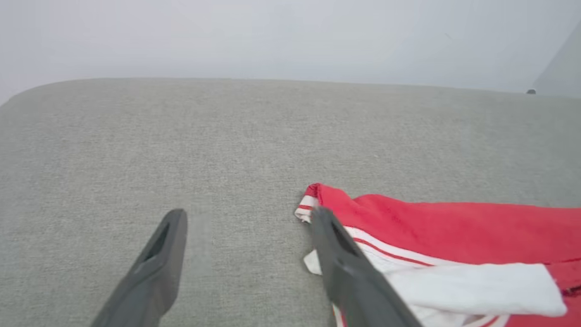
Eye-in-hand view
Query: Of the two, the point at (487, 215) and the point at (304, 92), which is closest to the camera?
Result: Comparing how far the point at (487, 215) and the point at (304, 92) are from the camera, the nearer is the point at (487, 215).
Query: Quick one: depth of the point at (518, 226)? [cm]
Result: Looking through the camera, the point at (518, 226) is about 28.9 centimeters away.
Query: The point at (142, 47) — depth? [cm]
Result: The depth of the point at (142, 47) is 51.1 centimeters.
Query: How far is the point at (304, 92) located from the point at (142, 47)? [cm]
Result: Between the point at (304, 92) and the point at (142, 47), the distance is 31.2 centimeters.
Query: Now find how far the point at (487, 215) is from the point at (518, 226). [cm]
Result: Straight-line distance, the point at (518, 226) to the point at (487, 215): 2.7 centimeters.
